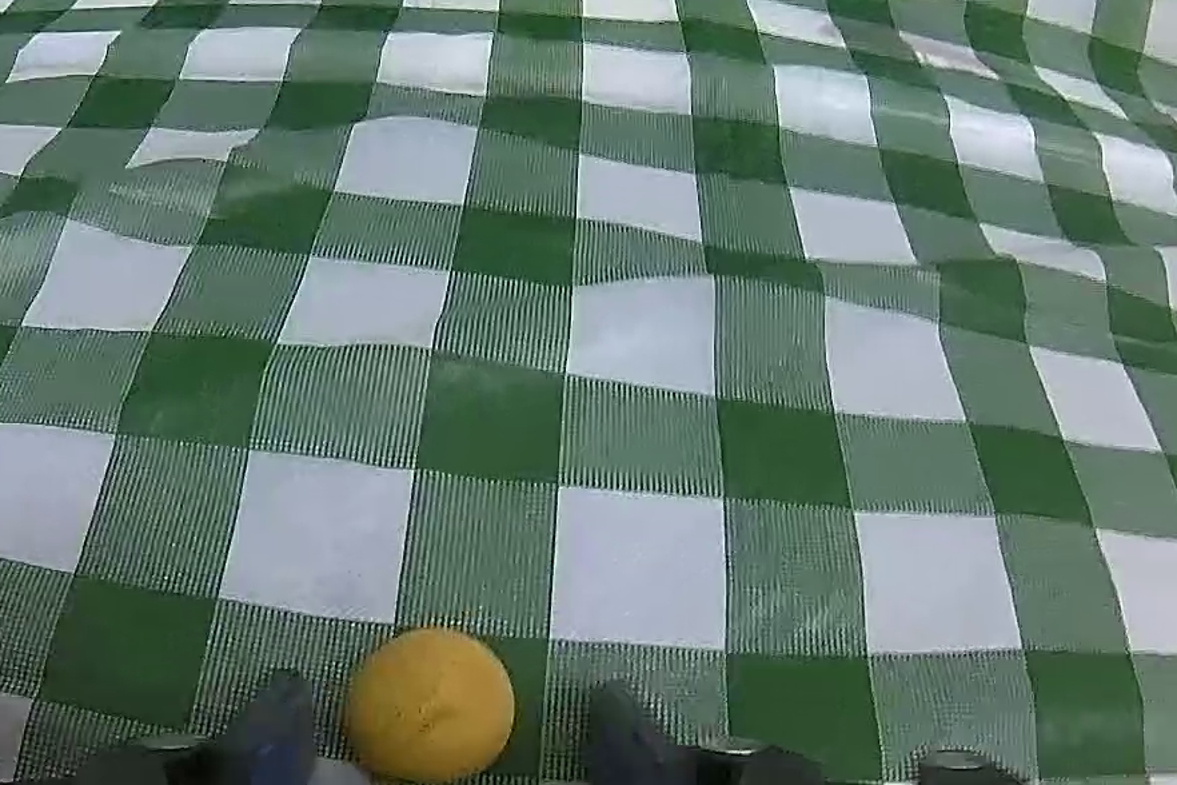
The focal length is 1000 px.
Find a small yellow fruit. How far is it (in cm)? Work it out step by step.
Pixel: (430, 706)
Edge pixels: (344, 706), (515, 706)
Span in the image = 515 - 344 = 171 px
Real span: about 2.8 cm
Distance = focal length * real span / span in the image = 1000 * 2.8 / 171 = 16.4 cm
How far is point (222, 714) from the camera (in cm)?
16.6
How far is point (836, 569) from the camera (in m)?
0.19
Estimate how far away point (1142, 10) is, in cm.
31.8
